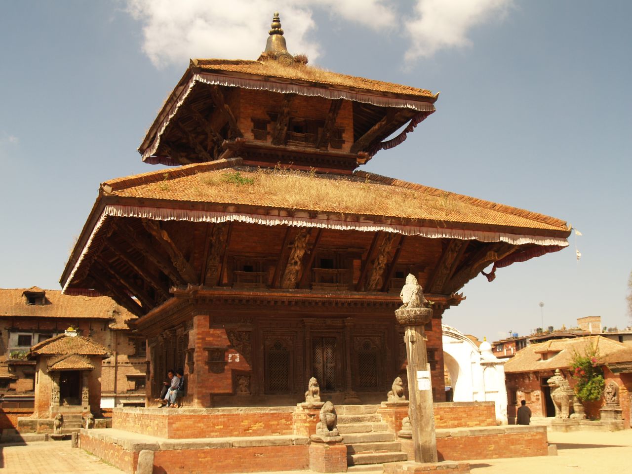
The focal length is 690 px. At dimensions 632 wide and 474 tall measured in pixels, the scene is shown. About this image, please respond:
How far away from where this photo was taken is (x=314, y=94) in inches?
748

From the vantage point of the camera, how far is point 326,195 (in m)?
17.1

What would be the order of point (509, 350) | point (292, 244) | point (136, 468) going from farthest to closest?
point (509, 350)
point (292, 244)
point (136, 468)

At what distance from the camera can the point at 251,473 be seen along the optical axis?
14297 mm

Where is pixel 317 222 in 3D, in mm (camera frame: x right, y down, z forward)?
(28, -324, 15961)

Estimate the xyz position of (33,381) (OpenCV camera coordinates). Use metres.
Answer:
(-20.26, 10.35, 49.69)

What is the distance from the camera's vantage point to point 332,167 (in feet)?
68.3

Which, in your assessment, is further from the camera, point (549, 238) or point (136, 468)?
point (549, 238)

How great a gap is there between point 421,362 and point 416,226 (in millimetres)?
4425

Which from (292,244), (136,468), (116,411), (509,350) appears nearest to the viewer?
(136,468)

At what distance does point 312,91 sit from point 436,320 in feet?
23.6

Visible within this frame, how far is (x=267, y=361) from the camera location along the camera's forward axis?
680 inches

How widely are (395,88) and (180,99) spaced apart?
6609 millimetres

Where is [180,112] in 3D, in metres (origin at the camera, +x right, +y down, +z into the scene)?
(-4.04, -3.70, 20.64)

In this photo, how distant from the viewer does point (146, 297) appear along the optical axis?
21.2 meters

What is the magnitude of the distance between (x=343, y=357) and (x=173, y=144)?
976 centimetres

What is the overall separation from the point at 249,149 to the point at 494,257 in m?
7.48

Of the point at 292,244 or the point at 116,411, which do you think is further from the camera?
the point at 116,411

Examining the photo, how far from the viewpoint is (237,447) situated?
1432 centimetres

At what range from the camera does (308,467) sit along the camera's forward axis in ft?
48.5

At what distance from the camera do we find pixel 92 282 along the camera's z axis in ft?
73.6

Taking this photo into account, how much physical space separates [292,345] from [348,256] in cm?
285
